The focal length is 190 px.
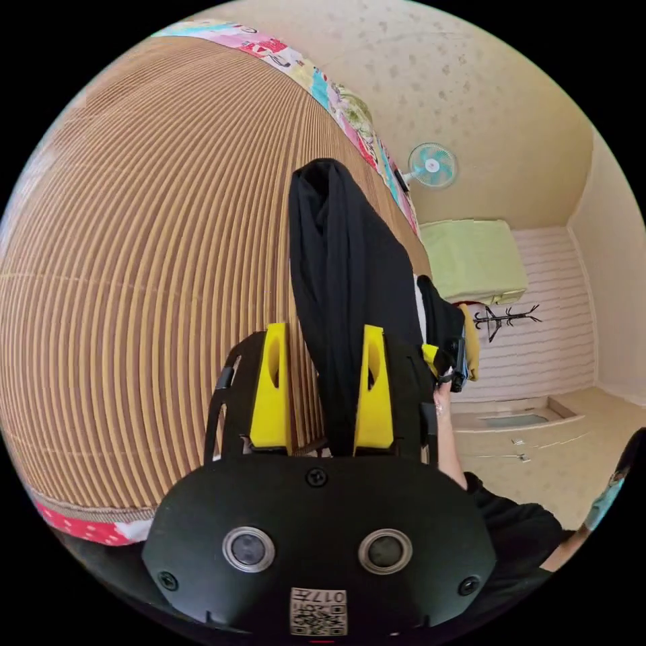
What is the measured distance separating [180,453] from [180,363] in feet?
0.212

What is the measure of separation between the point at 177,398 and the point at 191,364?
0.085ft

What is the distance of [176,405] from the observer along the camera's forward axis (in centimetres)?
9.8

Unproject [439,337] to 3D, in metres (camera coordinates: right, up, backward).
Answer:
(0.422, -0.028, -0.634)

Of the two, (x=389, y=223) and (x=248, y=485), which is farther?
(x=389, y=223)

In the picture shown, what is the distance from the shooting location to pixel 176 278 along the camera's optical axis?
106mm

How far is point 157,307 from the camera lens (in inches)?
3.74

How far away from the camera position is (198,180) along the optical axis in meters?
0.113

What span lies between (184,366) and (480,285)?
2640 millimetres

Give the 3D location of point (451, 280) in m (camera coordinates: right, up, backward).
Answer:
(1.533, 0.601, -1.963)

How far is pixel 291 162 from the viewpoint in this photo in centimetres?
21.2

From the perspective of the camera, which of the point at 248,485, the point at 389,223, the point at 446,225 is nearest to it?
the point at 248,485

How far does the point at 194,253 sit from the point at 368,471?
0.166 metres

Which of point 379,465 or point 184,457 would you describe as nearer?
point 379,465

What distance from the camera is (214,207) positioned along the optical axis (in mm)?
129

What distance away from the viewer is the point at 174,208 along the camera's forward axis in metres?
0.100

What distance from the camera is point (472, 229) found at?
180.3 cm

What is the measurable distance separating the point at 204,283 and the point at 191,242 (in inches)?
1.38

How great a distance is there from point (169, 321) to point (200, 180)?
0.420 ft

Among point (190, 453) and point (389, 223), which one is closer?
point (190, 453)

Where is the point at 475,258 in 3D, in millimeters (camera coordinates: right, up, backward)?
(1844, 883, -1804)

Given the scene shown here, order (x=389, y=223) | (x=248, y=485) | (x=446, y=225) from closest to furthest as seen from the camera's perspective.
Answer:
(x=248, y=485) < (x=389, y=223) < (x=446, y=225)

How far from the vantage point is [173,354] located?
102 millimetres
